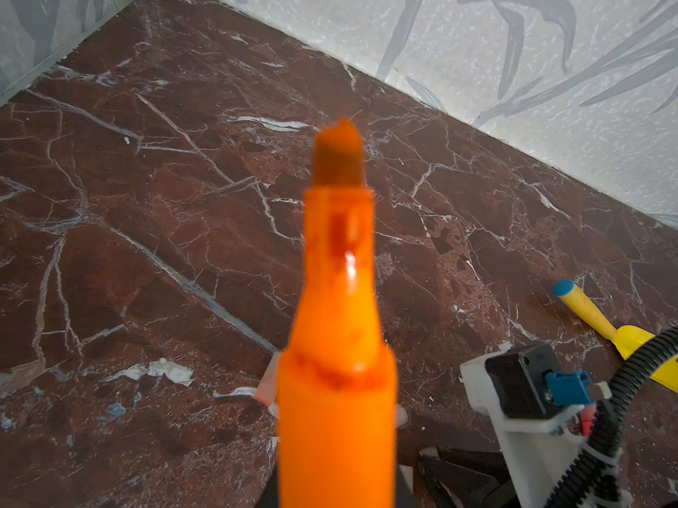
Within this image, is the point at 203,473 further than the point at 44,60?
No

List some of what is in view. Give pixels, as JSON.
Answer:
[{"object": "held pen", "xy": [338, 308]}]

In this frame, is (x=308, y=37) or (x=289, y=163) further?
(x=308, y=37)

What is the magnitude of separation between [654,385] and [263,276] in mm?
531

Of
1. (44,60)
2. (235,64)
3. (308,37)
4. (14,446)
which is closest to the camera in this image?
(14,446)

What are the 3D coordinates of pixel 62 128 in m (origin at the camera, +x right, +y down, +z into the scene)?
(-0.259, -0.110, 0.265)

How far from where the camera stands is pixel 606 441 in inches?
5.18

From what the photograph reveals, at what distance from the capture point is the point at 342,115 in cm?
40.9

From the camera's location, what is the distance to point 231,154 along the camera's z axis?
0.317m

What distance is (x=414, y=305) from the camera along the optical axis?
0.313 metres

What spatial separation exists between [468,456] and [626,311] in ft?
1.329

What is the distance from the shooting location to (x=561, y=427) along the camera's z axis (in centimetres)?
14.7

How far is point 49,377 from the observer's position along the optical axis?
0.191 m

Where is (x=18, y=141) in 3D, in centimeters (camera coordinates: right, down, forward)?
(-28.0, -9.2, 24.8)

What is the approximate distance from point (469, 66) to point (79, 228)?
22.37 inches

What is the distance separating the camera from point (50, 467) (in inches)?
6.87

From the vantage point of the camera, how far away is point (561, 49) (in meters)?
0.441

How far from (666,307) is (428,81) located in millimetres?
537
